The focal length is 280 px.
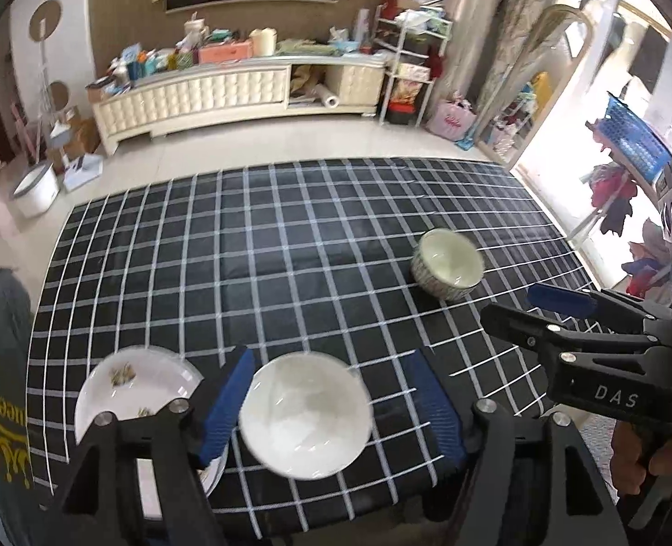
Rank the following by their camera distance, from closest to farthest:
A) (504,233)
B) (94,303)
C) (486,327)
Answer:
(486,327)
(94,303)
(504,233)

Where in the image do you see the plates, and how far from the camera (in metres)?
(137, 389), 0.231 metres

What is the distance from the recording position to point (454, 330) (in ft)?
1.19

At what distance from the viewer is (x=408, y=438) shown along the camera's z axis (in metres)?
0.27

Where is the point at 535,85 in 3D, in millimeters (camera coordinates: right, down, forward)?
(1821, -1698, 1611)

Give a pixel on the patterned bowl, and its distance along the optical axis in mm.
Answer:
(448,263), 414 mm

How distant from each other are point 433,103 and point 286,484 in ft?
6.71

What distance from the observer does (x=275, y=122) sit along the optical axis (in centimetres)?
145.8

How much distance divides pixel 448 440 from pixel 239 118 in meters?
1.70

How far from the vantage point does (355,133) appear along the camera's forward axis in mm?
1495

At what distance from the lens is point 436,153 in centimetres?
152.8

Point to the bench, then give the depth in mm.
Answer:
(309,252), 404 mm

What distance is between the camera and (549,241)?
53.2 centimetres

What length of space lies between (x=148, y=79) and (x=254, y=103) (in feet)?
2.10

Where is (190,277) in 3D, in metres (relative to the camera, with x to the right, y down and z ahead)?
(-0.200, 0.006, 0.350)

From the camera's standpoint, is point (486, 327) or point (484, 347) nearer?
point (486, 327)

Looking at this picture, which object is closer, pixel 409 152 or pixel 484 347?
pixel 484 347

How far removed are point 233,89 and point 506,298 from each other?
5.105 feet

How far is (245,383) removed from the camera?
0.11 meters

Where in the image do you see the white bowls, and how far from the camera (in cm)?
(306, 414), 24.2 cm

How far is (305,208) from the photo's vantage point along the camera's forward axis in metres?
0.45
